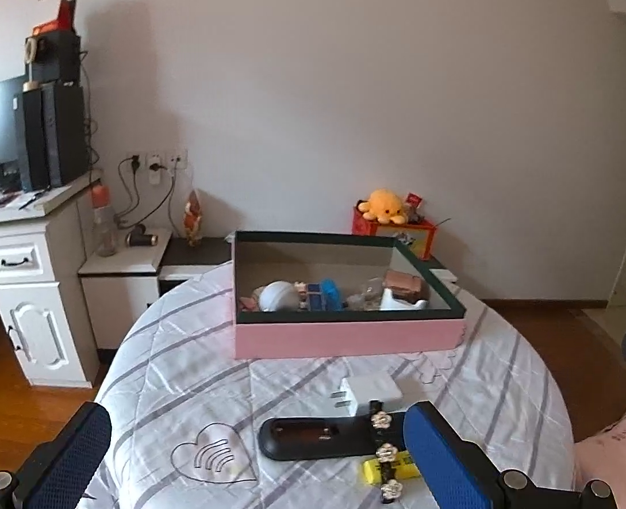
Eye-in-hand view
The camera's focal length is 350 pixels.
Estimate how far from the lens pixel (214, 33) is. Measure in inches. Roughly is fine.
The depth of pixel (214, 33) is 46 inches.
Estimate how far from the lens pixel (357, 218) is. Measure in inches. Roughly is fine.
The depth of pixel (357, 218) is 60 inches.
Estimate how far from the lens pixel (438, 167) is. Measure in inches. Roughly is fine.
The depth of pixel (438, 167) is 63 inches.
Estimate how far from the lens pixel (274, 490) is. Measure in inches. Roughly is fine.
The depth of pixel (274, 490) is 9 inches.
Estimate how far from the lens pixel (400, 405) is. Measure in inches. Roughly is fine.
The depth of pixel (400, 405) is 12 inches.
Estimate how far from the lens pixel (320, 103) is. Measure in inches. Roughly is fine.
The depth of pixel (320, 103) is 54 inches.
